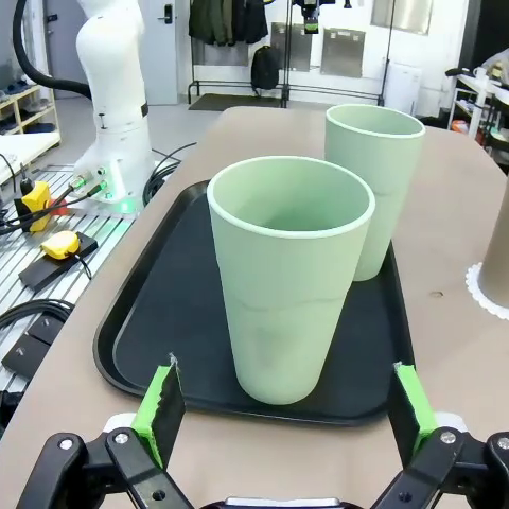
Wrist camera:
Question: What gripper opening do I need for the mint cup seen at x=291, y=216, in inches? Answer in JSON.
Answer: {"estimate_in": 3}

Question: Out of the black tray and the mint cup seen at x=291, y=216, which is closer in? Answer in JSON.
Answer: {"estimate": "mint cup"}

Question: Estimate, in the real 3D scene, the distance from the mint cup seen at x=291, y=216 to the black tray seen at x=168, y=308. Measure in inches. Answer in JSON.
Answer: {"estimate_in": 6}

